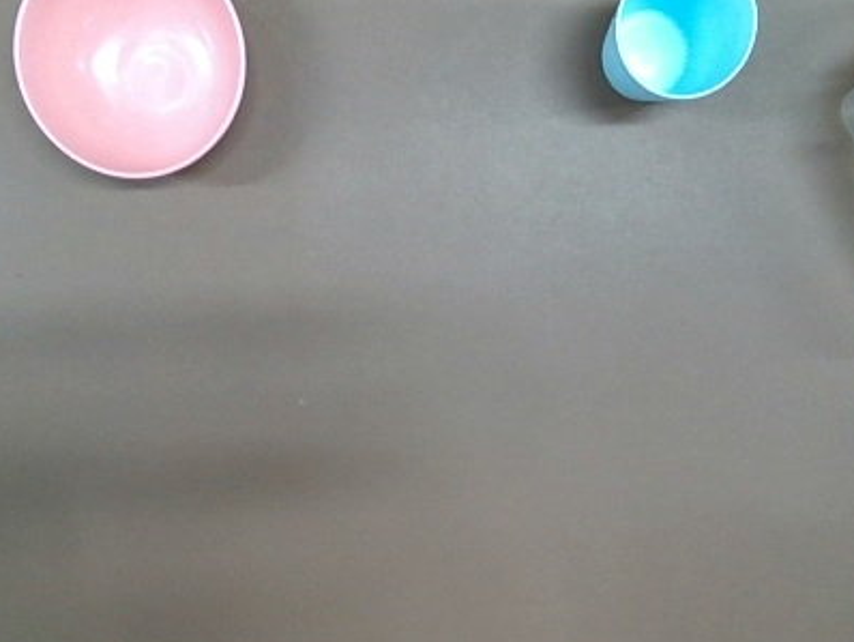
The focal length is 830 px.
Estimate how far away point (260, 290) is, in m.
0.55
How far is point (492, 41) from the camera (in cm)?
52.0
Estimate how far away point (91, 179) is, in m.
0.54
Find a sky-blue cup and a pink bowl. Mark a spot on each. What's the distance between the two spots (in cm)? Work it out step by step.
Sky-blue cup: pixel (685, 26), depth ≈ 50.6 cm
Pink bowl: pixel (131, 59), depth ≈ 51.0 cm
Offset across the image ≈ 34.1 cm
Depth offset = 51.0 − 50.6 = 0.4 cm
Total distance = √(offset across the image² + depth offset²) = √(34.1² + 0.4²) = 34.1 cm
